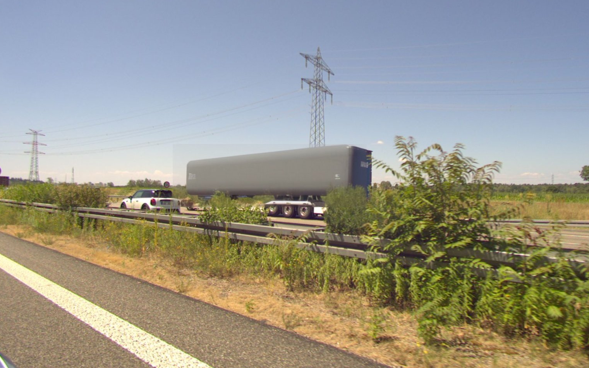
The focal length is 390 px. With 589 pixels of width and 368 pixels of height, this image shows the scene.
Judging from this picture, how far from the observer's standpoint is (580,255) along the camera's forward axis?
155 inches

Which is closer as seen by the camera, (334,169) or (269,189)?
(334,169)

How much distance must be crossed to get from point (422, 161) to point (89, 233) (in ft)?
35.5

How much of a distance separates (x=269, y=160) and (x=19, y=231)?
45.2 feet

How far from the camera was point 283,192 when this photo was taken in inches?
920

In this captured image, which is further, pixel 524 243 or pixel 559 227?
pixel 524 243

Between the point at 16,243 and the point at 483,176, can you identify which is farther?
the point at 16,243

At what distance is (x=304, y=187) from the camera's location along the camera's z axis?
2209 centimetres

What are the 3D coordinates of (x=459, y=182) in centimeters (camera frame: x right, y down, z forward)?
(187, -2, 428)

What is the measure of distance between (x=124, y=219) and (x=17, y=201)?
11564mm

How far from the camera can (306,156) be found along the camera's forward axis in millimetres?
22112

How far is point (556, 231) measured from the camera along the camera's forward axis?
3.42 m

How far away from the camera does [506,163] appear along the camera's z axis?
159 inches

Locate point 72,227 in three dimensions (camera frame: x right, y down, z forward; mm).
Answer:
(-7154, 1348, 12881)

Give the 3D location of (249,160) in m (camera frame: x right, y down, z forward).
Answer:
(-2.90, -1.53, 25.61)

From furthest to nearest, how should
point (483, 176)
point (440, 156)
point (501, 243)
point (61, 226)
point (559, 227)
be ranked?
point (61, 226), point (483, 176), point (440, 156), point (501, 243), point (559, 227)

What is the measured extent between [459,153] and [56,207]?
1447 centimetres

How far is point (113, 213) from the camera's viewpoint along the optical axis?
1098cm

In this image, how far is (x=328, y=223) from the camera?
591 cm

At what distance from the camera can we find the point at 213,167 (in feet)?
93.8

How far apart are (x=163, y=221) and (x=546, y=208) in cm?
2348

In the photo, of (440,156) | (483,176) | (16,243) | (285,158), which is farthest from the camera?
(285,158)

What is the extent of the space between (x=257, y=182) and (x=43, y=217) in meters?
13.1
